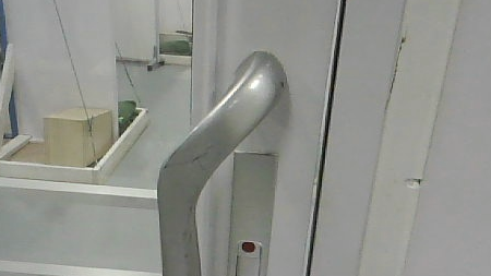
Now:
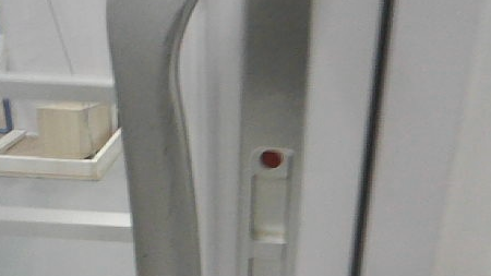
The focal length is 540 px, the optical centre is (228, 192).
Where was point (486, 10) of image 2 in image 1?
[377, 169]
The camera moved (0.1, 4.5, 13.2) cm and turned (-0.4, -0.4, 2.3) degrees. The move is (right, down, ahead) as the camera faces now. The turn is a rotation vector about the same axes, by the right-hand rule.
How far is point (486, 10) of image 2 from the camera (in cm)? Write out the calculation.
Match in image 1: (377, 169)
Lens distortion: small
Corrected for the turn = (377, 169) rotated by (0.4, 0.4, -2.3) degrees = (380, 159)
Parallax in y = 159 − 10 = 149 px
Pixels from centre = 159 − 192 = -33 px
Depth = (focal length × move down − pixels from centre × move ahead) ÷ parallax = (540 × 4.5 − (-33) × 13.2) ÷ 149 = (2430 − (-435.6)) ÷ 149 = 2865.6 ÷ 149 = 19.2 cm
